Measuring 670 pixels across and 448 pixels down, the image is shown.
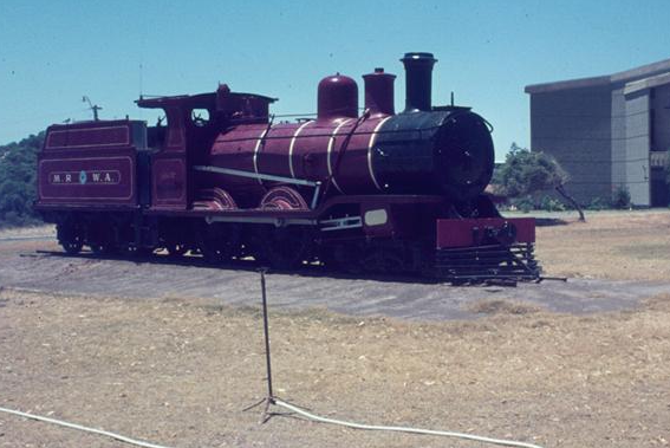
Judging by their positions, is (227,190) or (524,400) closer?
(524,400)

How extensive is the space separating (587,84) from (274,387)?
64.0m

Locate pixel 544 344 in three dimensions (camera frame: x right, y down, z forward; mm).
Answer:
(2591, 1494, 9890)

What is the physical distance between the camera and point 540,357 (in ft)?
30.4

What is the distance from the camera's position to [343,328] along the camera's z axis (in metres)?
11.4

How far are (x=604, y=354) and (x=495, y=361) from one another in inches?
50.9

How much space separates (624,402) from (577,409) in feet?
1.68

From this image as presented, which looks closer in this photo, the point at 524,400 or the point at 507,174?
the point at 524,400

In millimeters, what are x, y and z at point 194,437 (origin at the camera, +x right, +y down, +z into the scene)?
(-1157, 1766, 6804)

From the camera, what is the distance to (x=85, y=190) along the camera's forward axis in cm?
2400

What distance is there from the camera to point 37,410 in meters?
7.75

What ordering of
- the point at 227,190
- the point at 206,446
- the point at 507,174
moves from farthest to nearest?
the point at 507,174, the point at 227,190, the point at 206,446

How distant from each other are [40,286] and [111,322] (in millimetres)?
5491

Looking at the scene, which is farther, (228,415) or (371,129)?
(371,129)

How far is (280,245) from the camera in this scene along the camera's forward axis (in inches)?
752

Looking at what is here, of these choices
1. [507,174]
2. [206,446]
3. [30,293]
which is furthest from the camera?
[507,174]

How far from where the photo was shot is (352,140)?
17506 millimetres

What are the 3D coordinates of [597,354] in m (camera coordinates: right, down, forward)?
(3.06, 1.52, 9.28)

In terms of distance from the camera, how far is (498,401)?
760 cm

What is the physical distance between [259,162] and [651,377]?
12744mm

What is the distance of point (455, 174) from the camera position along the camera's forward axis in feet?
54.6

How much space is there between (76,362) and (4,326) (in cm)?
310

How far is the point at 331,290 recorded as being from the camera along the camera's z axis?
14977 mm
